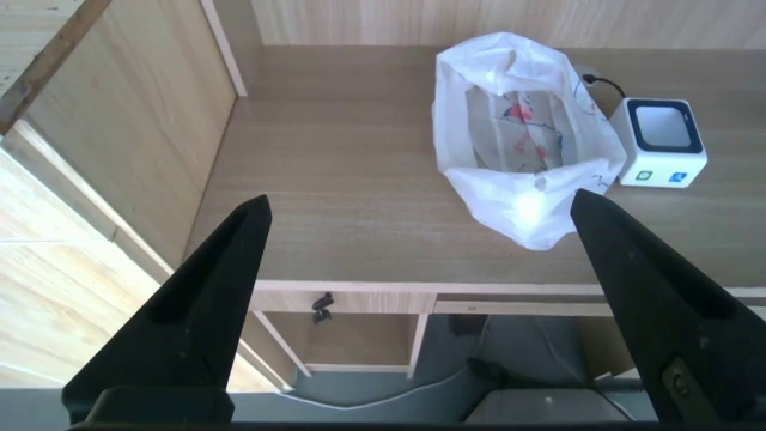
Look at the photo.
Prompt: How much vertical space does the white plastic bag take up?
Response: 11.2 cm

